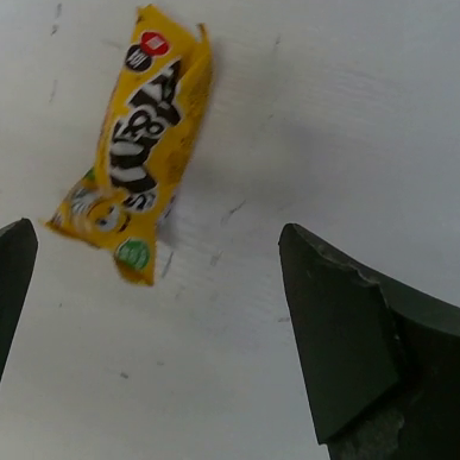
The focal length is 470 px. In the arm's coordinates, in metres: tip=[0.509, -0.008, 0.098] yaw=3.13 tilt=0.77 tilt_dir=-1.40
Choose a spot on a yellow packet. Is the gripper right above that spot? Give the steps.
Yellow packet: pixel (113, 209)
Going straight down, the gripper lands at: (192, 195)
Gap right in the picture: about -0.029 m
Gap up in the picture: about -0.001 m
Picture right, in the arm's axes = (cos(yaw), sin(yaw)) = (cos(3.13), sin(3.13)) = (-1.000, 0.012)
Picture up, in the arm's axes = (-sin(yaw), cos(yaw)) = (-0.012, -1.000)
Move = gap right * picture right + gap up * picture up = -0.029 * (-1.000, 0.012) + (-0.001) * (-0.012, -1.000) = (0.029, 0.001) m
Goal = tip + move = (0.509, -0.008) + (0.029, 0.001) = (0.538, -0.007) m
Distance to move = sqrt(0.029^2 + 0.001^2) = 0.029 m
Lined up (within 0.02 m)? 0.029 >= 0.02, so no
